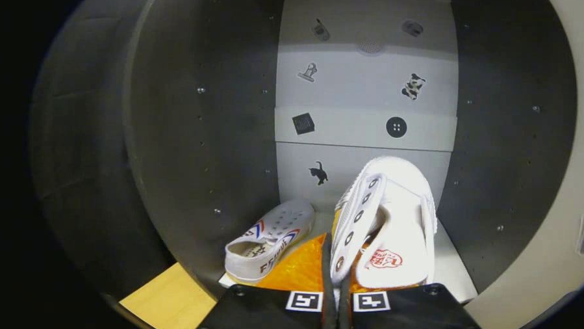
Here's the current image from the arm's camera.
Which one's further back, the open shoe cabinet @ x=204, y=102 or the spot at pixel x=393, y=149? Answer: Looks like the spot at pixel x=393, y=149.
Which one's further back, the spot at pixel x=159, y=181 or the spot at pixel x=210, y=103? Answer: Looks like the spot at pixel x=210, y=103.
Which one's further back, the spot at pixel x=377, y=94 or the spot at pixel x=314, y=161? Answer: Looks like the spot at pixel x=314, y=161.
